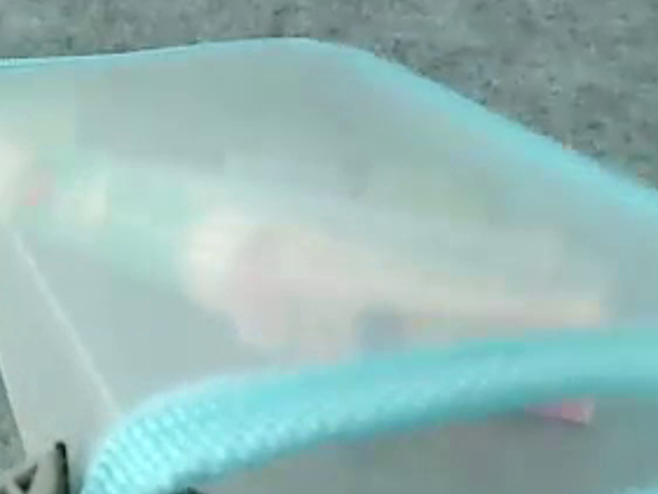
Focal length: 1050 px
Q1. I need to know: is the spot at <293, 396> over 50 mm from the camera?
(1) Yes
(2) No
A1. (1)

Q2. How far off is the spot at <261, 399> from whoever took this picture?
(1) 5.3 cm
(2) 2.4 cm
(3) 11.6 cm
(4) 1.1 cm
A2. (3)

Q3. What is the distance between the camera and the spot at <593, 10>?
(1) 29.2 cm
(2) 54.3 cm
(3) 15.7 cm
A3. (1)

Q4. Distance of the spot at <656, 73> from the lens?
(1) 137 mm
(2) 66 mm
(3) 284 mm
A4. (3)

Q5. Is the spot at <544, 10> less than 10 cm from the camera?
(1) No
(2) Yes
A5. (1)

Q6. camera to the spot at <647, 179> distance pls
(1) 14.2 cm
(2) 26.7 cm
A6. (2)

